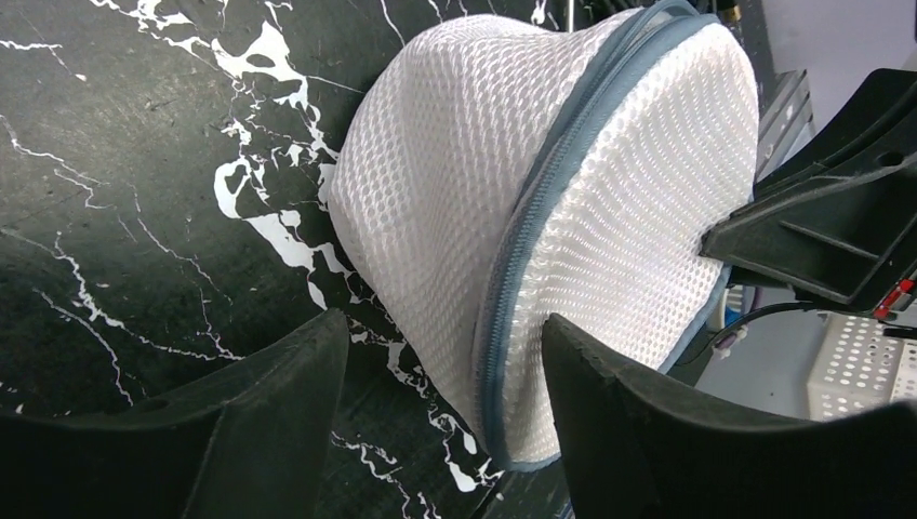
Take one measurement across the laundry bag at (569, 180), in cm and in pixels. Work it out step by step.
True span ≈ 13.9 cm
Opposite edges: (393, 320), (740, 46)
Span in the image = sqrt((740 - 393)^2 + (320 - 46)^2) = 442 px
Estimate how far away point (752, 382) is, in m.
0.505
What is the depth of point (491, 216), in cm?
12.8
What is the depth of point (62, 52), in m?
0.139
